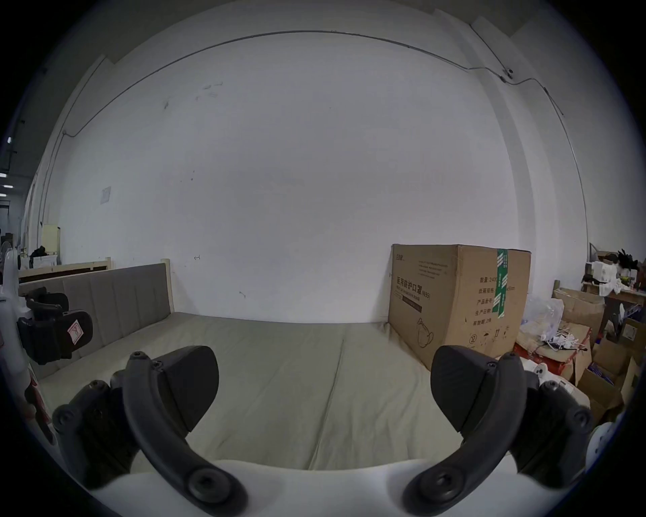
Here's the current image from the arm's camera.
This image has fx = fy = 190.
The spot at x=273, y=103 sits 103 centimeters from the camera.
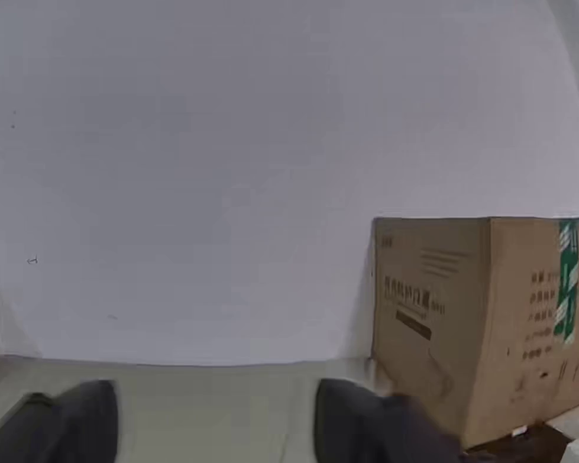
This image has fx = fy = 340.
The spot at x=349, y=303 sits 117 centimeters from the camera.
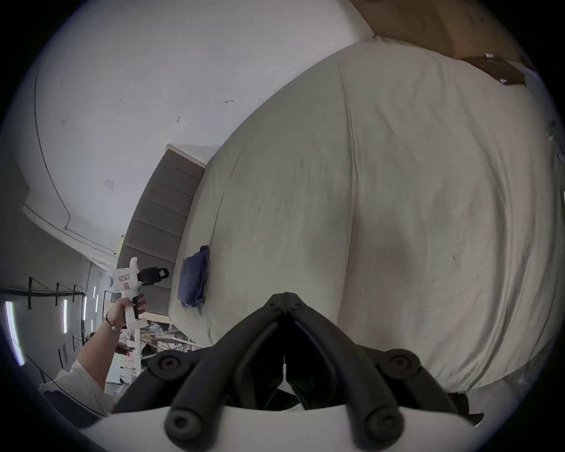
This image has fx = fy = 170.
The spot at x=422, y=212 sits 16 centimeters from the camera.
